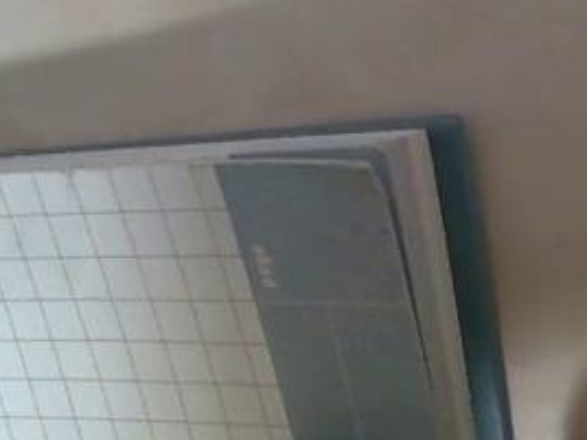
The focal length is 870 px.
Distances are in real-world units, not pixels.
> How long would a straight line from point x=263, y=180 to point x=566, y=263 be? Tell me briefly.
approx 3.3 centimeters
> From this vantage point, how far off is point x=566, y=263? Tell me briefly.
I'd estimate 8.6 centimeters.
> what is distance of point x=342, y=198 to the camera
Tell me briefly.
8.9 centimeters from the camera.
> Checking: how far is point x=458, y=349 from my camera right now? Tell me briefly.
It's about 9.2 centimeters away.
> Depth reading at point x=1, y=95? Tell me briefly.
That's 11.0 centimeters.
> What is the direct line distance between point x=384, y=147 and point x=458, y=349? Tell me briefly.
approx 2.3 centimeters
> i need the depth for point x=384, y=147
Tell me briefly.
Somewhere near 8.6 centimeters.
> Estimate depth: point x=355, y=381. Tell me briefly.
It's 9.6 centimeters away.
